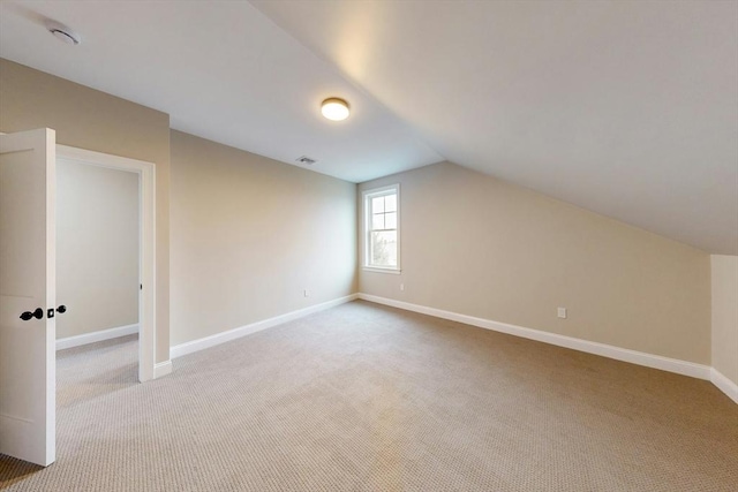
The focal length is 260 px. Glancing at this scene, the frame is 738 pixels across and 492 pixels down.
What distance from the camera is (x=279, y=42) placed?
1.61 metres

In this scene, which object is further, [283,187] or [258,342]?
[283,187]

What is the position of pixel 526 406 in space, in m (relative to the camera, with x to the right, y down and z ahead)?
(1.22, 1.24, 2.00)

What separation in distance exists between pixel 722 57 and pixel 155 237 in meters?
3.41

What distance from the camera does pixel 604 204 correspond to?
7.58 feet

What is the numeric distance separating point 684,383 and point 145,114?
5426 mm

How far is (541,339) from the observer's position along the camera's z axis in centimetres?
323

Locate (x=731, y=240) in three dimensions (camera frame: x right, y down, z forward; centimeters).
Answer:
(252, -4, 180)

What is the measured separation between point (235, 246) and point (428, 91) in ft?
9.73

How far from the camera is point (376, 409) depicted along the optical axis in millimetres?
1976

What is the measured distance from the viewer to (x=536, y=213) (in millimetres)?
3258

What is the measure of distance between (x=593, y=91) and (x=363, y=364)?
263 cm

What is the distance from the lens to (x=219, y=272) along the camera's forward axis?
3.28 metres

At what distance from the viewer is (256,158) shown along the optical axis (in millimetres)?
3629

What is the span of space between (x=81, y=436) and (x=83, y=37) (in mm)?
2547

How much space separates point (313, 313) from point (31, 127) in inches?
140

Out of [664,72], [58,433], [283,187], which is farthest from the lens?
[283,187]

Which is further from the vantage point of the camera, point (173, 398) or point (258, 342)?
point (258, 342)

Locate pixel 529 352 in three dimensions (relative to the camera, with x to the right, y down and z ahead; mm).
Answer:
(1830, 1207, 2943)

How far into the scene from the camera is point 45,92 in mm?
1925

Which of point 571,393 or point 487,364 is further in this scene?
point 487,364

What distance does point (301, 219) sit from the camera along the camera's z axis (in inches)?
168

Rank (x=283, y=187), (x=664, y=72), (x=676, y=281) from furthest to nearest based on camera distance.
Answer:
(x=283, y=187) > (x=676, y=281) > (x=664, y=72)
